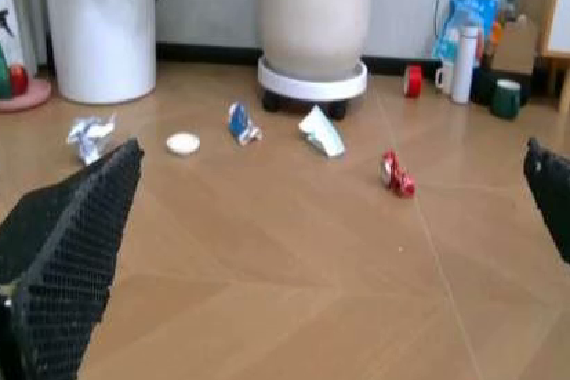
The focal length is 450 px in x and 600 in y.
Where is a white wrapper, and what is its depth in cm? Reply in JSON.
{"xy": [320, 130], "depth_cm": 133.3}
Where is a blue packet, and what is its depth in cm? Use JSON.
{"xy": [242, 122], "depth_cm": 135.3}
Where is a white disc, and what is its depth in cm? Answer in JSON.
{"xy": [181, 141], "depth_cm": 127.1}
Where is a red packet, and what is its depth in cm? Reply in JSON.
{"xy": [399, 173], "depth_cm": 112.8}
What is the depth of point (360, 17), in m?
1.459
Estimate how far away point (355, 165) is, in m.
1.250
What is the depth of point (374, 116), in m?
1.559
